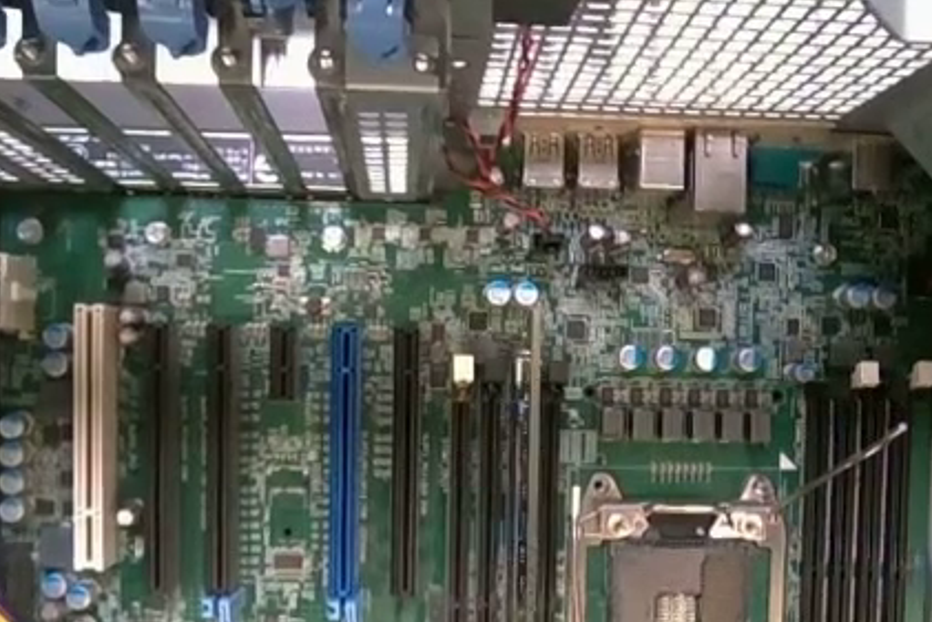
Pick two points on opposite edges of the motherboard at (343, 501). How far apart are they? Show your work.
True size: about 32.0 cm
Opposite edges: (2, 527), (927, 459)
Size in the image = sqrt((927 - 2)^2 + (527 - 459)^2) = 927 px
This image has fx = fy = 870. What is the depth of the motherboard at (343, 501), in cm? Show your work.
Distance from the camera = focal length * true size / size in the image = 870 * 32.0 / 927 = 30.0 cm
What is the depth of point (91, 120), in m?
0.21
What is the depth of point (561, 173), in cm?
28.0
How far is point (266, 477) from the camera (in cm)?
29.6
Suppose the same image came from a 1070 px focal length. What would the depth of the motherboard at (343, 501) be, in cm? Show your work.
Distance from the camera = focal length * true size / size in the image = 1070 * 32.0 / 927 = 36.9 cm
